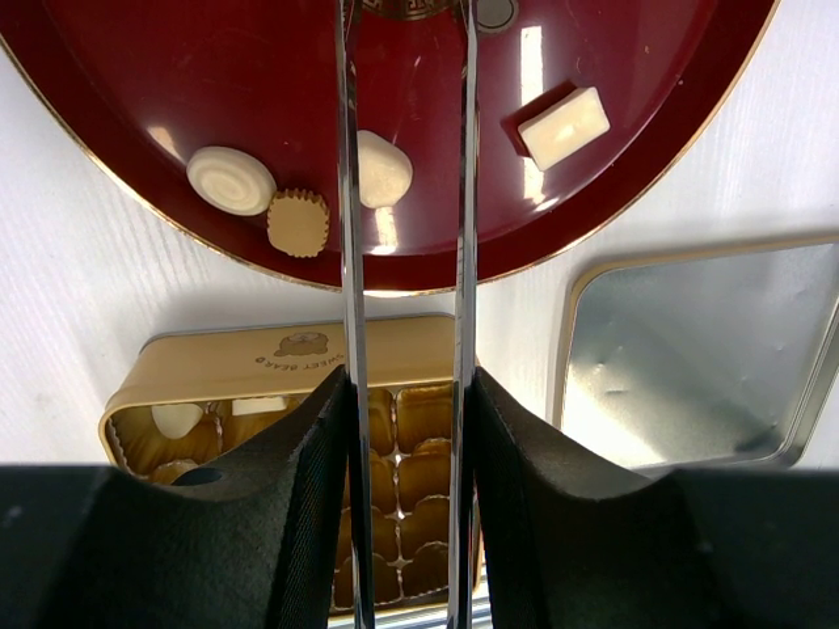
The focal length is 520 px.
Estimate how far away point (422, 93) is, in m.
0.227
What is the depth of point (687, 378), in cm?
33.2
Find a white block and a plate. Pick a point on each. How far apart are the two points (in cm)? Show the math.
White block: at (574, 121), depth ≈ 22.3 cm
Plate: at (152, 81), depth ≈ 21.0 cm
Offset across the image ≈ 17.8 cm
Depth offset = 22.3 - 21.0 = 1.3 cm
Total distance = √(offset across the image² + depth offset²) = √(17.8² + 1.3²) = 17.8 cm
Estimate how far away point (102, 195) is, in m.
0.232
